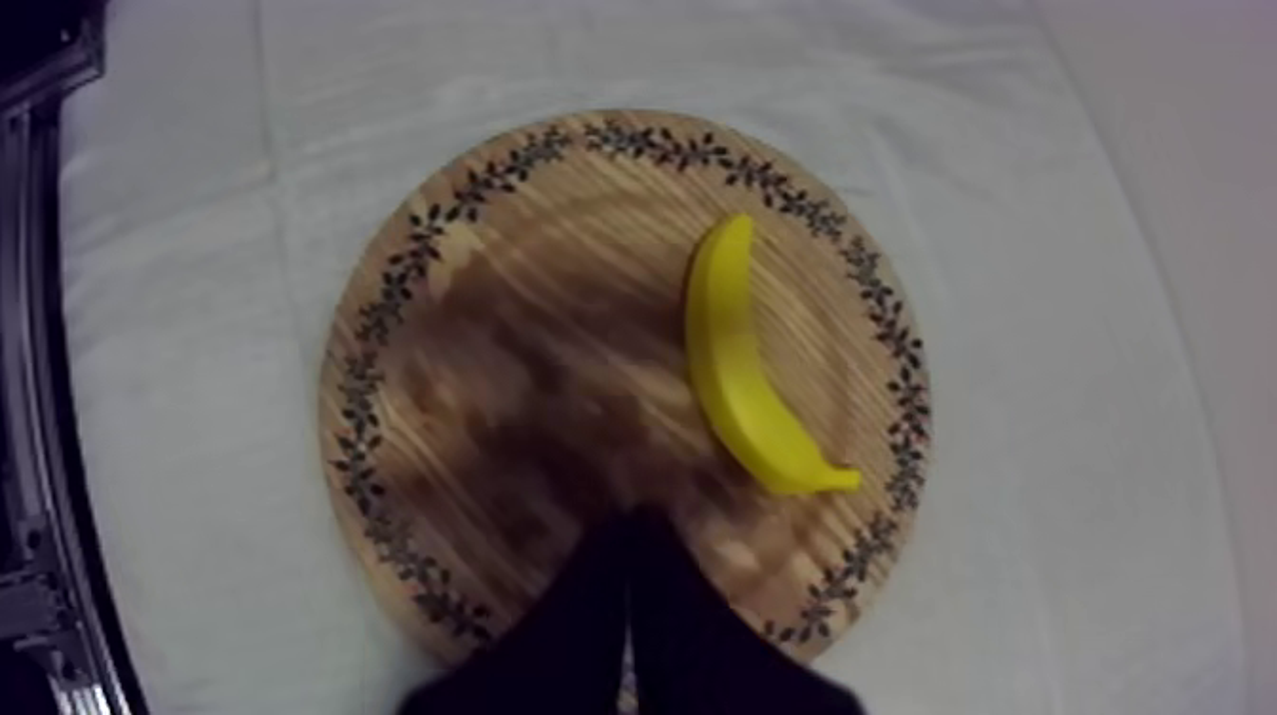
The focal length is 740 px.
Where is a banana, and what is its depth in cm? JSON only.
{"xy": [736, 371], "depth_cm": 33.3}
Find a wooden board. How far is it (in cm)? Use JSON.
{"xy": [515, 248], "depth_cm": 35.5}
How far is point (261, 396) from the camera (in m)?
0.320
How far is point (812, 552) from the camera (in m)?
0.350
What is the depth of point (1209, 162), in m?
0.460
